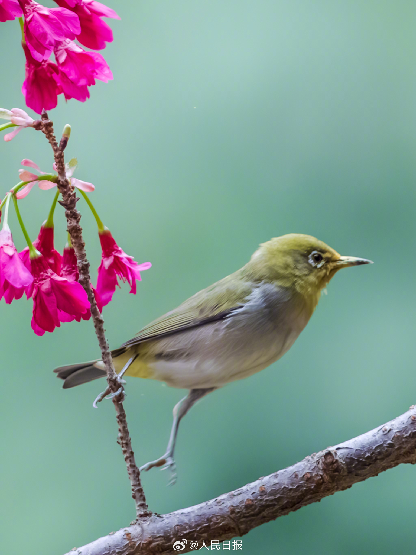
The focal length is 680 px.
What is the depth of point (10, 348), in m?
0.274
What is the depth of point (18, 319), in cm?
27.7
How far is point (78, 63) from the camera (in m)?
0.180
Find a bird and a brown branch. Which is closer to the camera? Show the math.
Bird: at (227, 326), depth ~ 22.1 cm
Brown branch: at (96, 315), depth ~ 19.5 cm
Comparison: 19.5 < 22.1
Closer to the camera: brown branch
